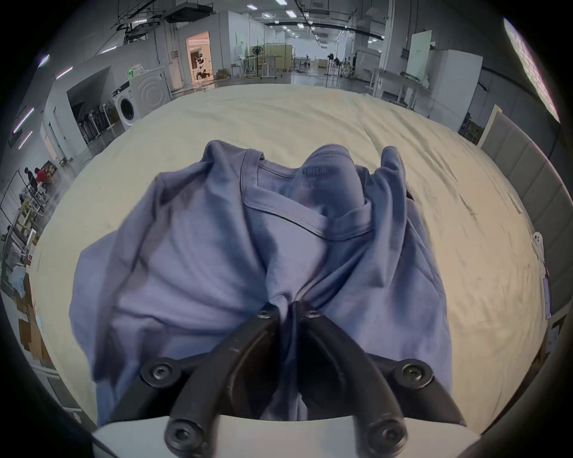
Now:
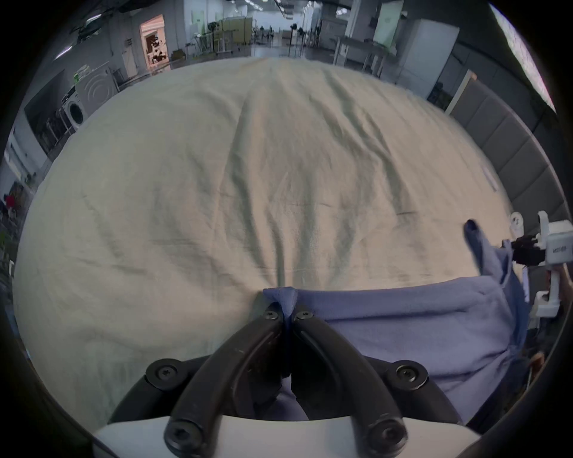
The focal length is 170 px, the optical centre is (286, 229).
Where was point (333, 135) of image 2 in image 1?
[430, 169]
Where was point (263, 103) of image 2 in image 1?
[382, 137]
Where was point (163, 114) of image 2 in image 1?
[303, 123]
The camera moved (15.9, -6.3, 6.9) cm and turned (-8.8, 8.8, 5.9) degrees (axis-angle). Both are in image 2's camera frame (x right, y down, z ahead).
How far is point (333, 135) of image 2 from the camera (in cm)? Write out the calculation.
Same point in image 1: (430, 169)
Lens distortion: too large to triangulate
Depth by eye ≈ 17.2 cm
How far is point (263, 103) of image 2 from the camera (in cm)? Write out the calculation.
Same point in image 1: (382, 137)
Lens distortion: too large to triangulate
Depth by eye ≈ 19.2 cm
